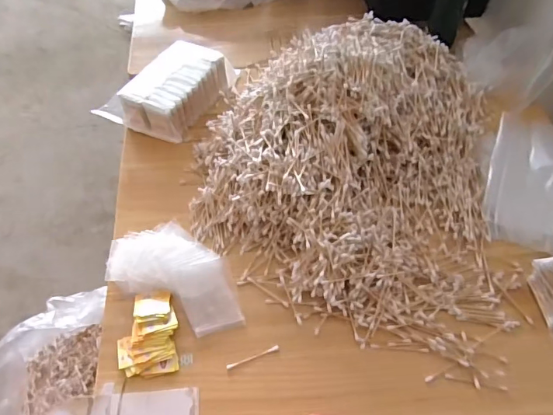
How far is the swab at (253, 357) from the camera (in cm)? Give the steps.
Opposite edges: (226, 369), (279, 347)
Actual span: about 6.9 cm
Span in the image = sqrt((279 - 226)^2 + (369 - 347)^2) = 57 px
Focal length: about 450 px
Depth = focal length * actual span / span in the image = 450 * 6.9 / 57 = 54.5 cm
